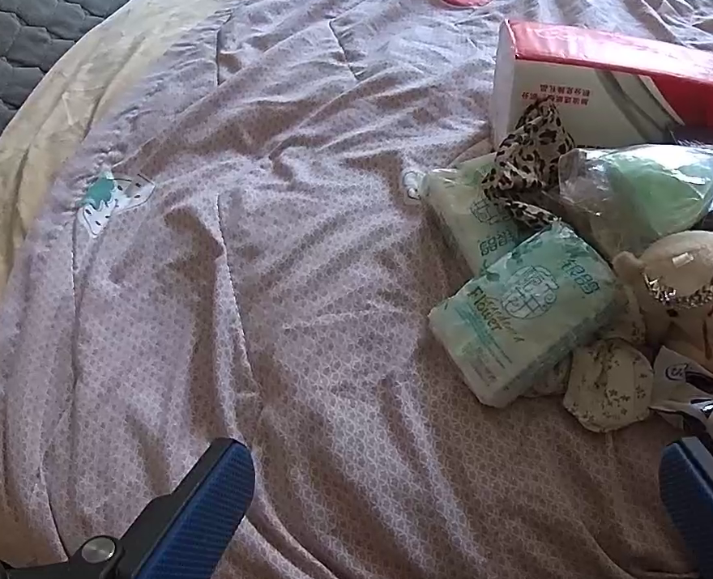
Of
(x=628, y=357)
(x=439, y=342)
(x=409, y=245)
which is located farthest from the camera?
(x=409, y=245)

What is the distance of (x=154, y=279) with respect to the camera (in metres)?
0.272

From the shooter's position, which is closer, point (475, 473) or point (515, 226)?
point (475, 473)

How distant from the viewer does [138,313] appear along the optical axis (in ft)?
0.856

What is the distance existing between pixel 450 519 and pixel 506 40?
10.27 inches

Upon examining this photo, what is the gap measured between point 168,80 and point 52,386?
0.267 metres

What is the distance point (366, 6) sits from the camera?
0.436 meters

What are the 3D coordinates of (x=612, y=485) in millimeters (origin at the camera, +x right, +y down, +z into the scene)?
(106, 85, 179)

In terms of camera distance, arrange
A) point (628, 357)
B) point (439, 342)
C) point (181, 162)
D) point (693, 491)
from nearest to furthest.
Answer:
point (693, 491)
point (628, 357)
point (439, 342)
point (181, 162)

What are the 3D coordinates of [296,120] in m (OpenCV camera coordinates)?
(-0.047, -0.120, 0.342)

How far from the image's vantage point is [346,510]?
0.645ft

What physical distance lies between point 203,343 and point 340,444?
91 mm

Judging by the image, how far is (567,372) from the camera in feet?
0.677

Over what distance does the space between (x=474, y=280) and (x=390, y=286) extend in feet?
0.148

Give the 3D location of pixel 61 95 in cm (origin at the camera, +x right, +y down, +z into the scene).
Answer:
(-29.9, -18.5, 40.0)

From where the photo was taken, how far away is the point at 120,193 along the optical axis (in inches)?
12.21

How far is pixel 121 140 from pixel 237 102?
9.6 cm

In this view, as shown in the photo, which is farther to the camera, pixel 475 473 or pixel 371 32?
pixel 371 32

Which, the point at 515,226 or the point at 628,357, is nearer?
the point at 628,357

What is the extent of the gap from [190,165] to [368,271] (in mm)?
158

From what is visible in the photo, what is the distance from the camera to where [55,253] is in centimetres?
28.1

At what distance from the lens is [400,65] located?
36.4cm

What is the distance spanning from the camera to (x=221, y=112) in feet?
1.144
